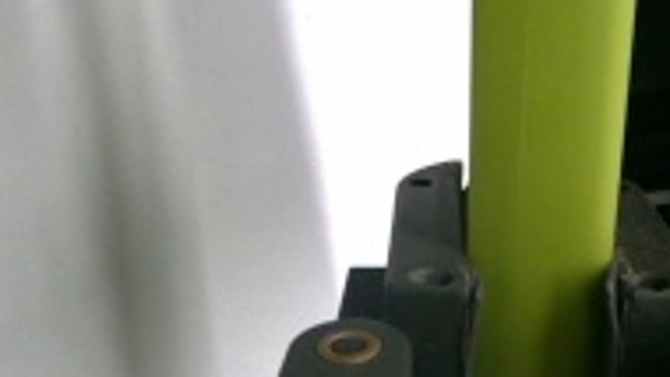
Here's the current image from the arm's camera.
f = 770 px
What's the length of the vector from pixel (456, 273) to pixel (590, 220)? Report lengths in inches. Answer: 0.6 inches
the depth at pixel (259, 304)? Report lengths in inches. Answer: 6.9 inches
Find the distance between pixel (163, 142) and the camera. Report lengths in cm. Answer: 15.9 centimetres
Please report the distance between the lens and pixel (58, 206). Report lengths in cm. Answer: 13.7 centimetres
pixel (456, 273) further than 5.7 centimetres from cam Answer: yes
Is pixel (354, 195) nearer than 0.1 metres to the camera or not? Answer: no
